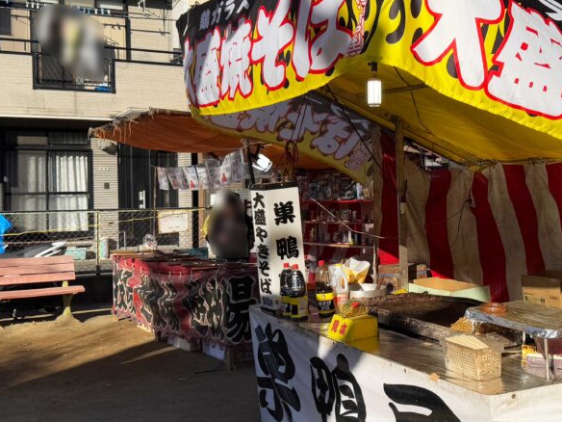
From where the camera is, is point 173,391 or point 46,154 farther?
point 46,154

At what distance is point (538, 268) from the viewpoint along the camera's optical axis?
7992mm

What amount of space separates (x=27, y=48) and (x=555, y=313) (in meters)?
18.6

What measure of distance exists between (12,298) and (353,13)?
408 inches

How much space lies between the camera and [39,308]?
48.6 ft

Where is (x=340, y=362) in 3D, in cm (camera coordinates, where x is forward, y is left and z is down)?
(574, -46, 116)

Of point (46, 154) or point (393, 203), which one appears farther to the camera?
point (46, 154)

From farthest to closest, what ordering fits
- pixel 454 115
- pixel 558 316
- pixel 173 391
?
pixel 173 391, pixel 454 115, pixel 558 316

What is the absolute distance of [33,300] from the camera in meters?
14.7

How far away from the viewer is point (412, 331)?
629 cm

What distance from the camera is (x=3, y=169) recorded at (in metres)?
20.7

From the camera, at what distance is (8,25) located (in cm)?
2091

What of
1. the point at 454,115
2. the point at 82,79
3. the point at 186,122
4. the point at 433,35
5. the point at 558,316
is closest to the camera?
the point at 433,35

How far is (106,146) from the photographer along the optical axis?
832 inches

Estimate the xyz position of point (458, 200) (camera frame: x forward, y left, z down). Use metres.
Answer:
(9.04, -2.18, -0.12)

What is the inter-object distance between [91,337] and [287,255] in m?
6.12

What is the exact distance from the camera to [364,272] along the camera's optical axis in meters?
8.52

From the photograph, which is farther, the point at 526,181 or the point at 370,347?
the point at 526,181

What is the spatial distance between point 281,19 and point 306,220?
7.37 m

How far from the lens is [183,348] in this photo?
11.0 meters

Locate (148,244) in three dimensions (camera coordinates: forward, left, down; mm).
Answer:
(14467, 2439, 618)

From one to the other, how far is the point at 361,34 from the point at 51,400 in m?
6.15

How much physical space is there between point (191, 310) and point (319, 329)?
15.4ft
